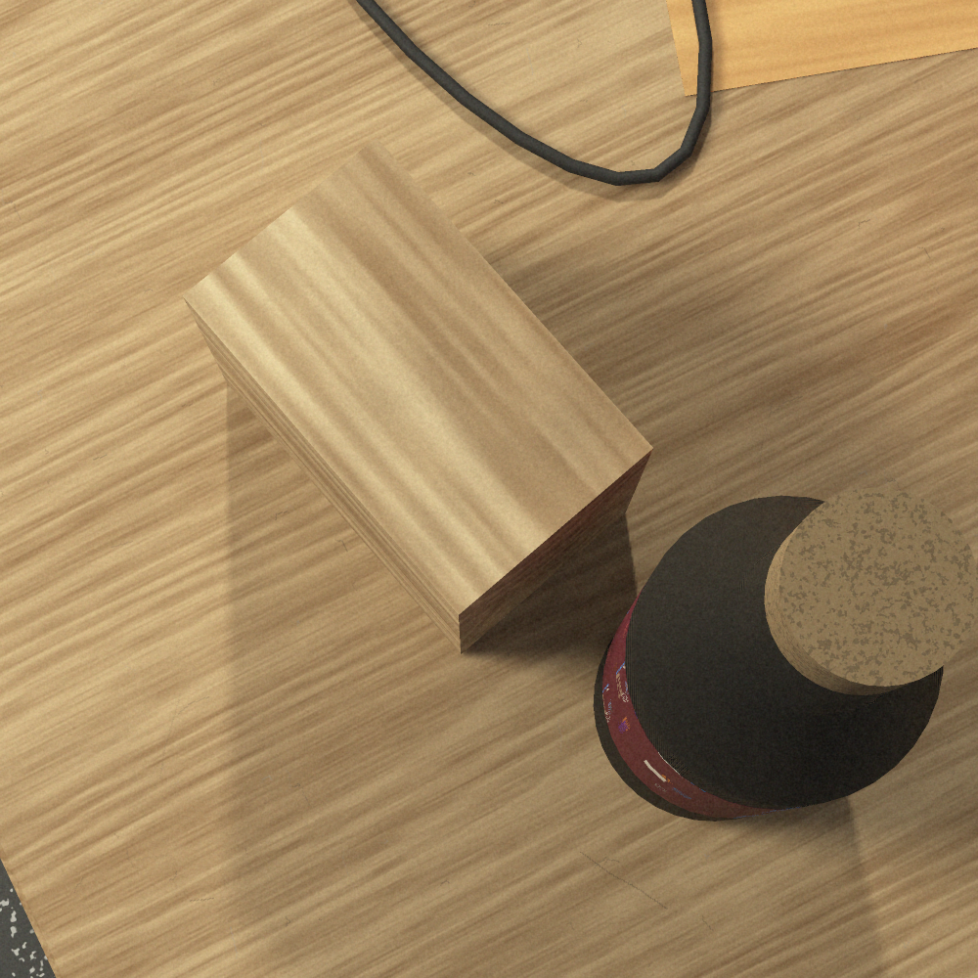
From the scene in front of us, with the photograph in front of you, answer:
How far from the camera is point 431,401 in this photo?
0.470 m

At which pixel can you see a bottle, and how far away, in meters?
(785, 652), 0.331 meters

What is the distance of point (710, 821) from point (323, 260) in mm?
176

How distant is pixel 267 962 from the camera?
0.534 metres

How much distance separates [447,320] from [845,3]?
0.177 meters

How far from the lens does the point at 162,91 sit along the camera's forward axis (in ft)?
1.882

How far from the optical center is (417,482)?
46.7 cm

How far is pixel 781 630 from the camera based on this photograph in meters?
0.324

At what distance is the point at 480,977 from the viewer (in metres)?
0.533

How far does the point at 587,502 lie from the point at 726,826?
11.8 cm

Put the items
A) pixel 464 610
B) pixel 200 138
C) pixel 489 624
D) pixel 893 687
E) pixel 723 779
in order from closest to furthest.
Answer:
pixel 893 687 < pixel 723 779 < pixel 464 610 < pixel 489 624 < pixel 200 138

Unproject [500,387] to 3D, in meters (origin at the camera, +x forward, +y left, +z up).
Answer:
(0.471, -0.002, 0.022)

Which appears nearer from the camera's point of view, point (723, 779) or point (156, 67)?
point (723, 779)

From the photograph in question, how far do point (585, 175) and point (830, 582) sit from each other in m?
0.269

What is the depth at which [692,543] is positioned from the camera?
0.405 m

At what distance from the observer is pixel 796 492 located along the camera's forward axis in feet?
1.823

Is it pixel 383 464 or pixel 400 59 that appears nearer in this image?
pixel 383 464

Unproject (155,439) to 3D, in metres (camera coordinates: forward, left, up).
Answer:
(0.557, 0.087, 0.013)
